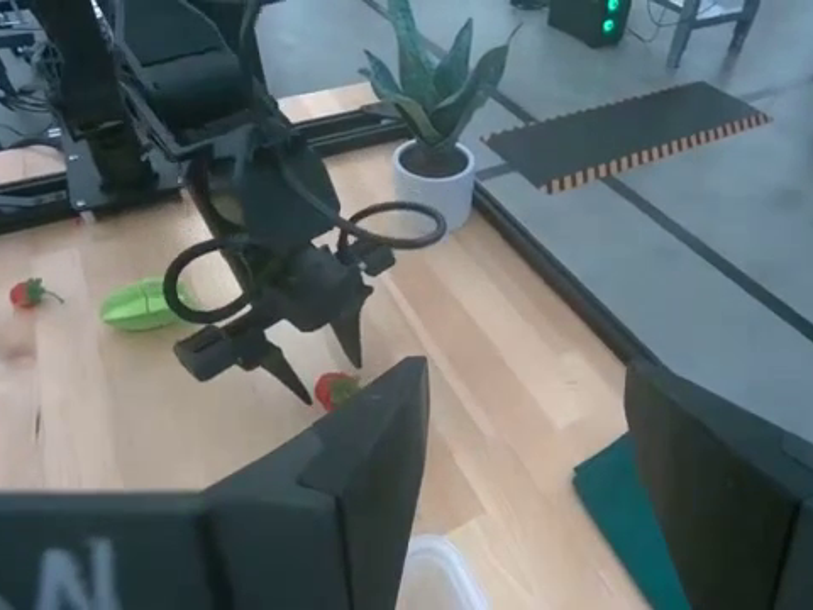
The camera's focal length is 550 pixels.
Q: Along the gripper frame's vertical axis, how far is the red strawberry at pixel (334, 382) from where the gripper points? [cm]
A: 17.2 centimetres down.
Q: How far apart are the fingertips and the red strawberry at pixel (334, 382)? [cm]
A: 38.4 centimetres.
